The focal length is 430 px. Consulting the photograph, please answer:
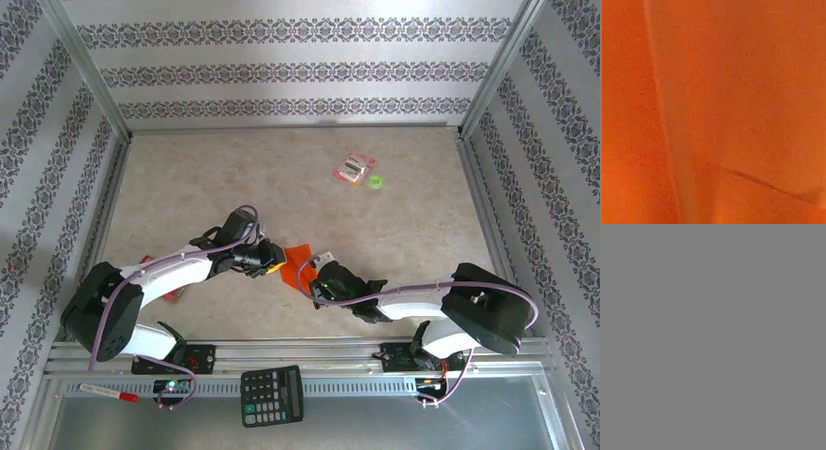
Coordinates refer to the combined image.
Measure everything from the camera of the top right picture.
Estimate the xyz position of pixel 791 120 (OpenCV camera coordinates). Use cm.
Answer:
(1.9, 0.2, 10.6)

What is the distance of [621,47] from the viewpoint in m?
0.115

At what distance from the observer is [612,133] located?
110 millimetres

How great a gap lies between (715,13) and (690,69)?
1.6cm

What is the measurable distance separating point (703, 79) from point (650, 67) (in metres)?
0.015

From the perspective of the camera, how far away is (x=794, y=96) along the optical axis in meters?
0.107

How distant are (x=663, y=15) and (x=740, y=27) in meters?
0.021

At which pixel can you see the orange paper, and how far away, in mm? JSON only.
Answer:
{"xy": [762, 17], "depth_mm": 111}

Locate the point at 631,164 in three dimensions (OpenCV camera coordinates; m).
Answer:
(-0.021, 0.013, 0.109)

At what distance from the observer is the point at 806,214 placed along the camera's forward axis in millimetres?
101

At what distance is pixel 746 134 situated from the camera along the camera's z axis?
0.106 metres

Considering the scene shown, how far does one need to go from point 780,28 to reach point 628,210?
60mm

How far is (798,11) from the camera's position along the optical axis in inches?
4.37

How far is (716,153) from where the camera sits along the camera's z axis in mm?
105

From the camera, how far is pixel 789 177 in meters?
0.103
